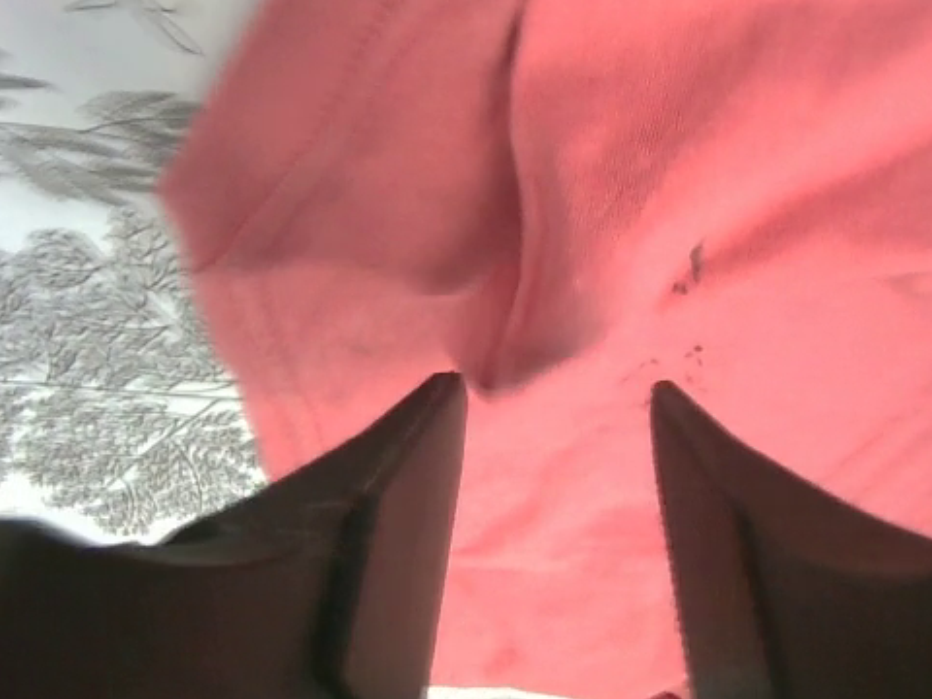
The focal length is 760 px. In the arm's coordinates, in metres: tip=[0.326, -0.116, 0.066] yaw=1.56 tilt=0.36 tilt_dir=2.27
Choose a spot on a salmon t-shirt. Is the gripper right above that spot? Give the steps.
Salmon t-shirt: pixel (798, 125)
Going straight down, the gripper lands at: (511, 295)
Offset right in the image ~ 0.065 m
Offset up in the image ~ 0.036 m
Image right, in the arm's axes = (cos(yaw), sin(yaw)) = (cos(1.56), sin(1.56)) = (0.011, 1.000)
Image up, in the arm's axes = (-sin(yaw), cos(yaw)) = (-1.000, 0.011)
Move = offset right * image right + offset up * image up = 0.065 * (0.011, 1.000) + 0.036 * (-1.000, 0.011) = (-0.035, 0.065) m
Target = tip + move = (0.326, -0.116) + (-0.035, 0.065) = (0.291, -0.051) m
Distance to move = sqrt((-0.035)**2 + 0.065**2) = 0.074 m
Lined up (within 0.02 m)? 0.074 >= 0.02, so no
